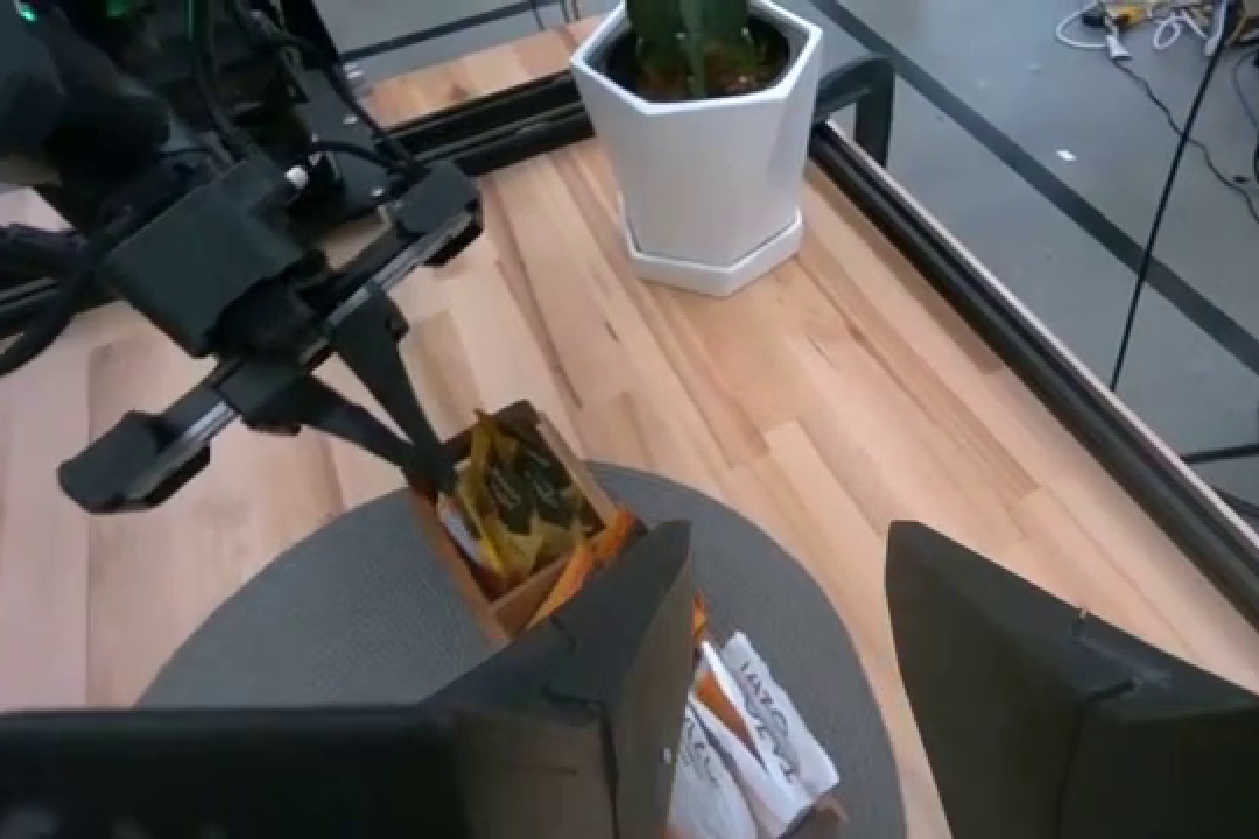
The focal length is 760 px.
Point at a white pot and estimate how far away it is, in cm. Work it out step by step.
Pixel: (709, 152)
Opposite edges: (607, 147), (805, 147)
Apparent span = 805 - 607 = 198 px
Real span ≈ 11.8 cm
Distance = focal length * real span / apparent span = 760 * 11.8 / 198 = 45.3 cm
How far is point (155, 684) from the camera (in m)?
0.373
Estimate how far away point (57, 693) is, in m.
0.375
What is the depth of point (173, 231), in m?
0.252
